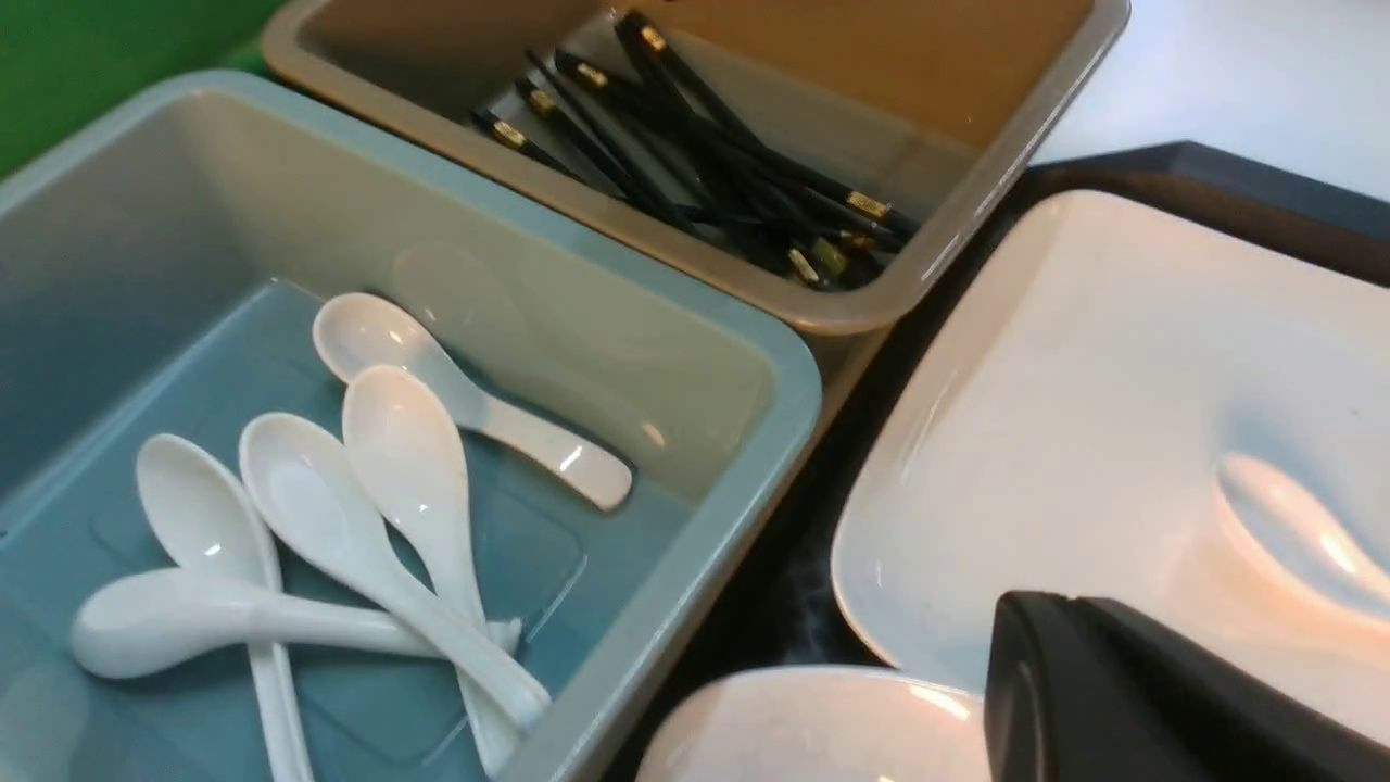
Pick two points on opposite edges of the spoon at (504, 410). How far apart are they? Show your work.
True size ≈ 13.9 cm
Edges: (316, 317), (632, 474)
Size in pixels = √((632 − 316)² + (474 − 317)²) = 353 px
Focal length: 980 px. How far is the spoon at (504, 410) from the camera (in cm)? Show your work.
Distance from the camera = focal length × true size ÷ size in pixels = 980 × 13.9 ÷ 353 = 38.6 cm
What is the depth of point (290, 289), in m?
0.432
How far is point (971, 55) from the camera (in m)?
0.434
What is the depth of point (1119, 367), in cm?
38.0
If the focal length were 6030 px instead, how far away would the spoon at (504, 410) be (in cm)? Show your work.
Distance from the camera = focal length × true size ÷ size in pixels = 6030 × 13.9 ÷ 353 = 237.4 cm
